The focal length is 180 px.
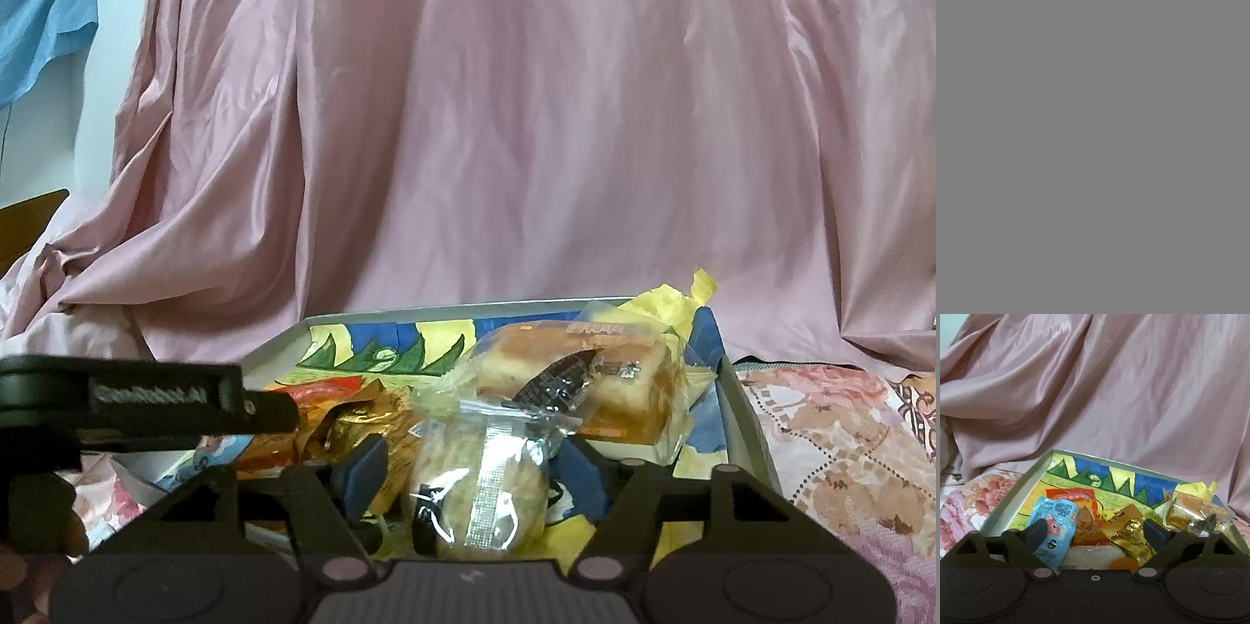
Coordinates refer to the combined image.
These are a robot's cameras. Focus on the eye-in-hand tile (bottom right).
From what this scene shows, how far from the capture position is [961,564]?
4.9 cm

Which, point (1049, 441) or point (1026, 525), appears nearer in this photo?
point (1026, 525)

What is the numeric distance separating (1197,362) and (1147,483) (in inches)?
12.46

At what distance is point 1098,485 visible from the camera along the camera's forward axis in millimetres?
325

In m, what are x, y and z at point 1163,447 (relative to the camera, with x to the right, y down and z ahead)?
(0.171, -0.056, 0.425)

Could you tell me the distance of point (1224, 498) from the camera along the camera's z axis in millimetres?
478

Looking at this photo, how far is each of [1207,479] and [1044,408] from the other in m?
0.506

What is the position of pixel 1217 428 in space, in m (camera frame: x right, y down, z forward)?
(0.331, -0.116, 0.391)

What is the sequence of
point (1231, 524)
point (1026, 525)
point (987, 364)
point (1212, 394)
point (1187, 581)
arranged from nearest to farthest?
point (1187, 581) < point (1026, 525) < point (1231, 524) < point (987, 364) < point (1212, 394)

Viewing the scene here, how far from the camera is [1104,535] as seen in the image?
191 millimetres

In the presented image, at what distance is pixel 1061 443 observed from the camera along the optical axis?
441 mm

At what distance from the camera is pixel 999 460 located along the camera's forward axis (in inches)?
12.89

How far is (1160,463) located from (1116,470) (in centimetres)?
16.6

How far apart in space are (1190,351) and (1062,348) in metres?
0.295

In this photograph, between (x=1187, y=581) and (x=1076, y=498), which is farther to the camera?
(x=1076, y=498)

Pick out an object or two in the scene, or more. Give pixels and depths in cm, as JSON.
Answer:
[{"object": "shallow box", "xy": [1017, 495], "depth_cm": 22.4}, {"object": "blue packet", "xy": [1058, 517], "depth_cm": 19.2}, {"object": "cake", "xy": [1189, 512], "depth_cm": 21.7}, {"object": "gold packet", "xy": [1129, 538], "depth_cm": 18.8}, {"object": "brown-orange packet", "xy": [1086, 524], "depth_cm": 20.3}]

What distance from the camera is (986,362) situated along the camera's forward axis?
30.1 cm

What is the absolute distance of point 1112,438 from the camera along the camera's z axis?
44.6 cm
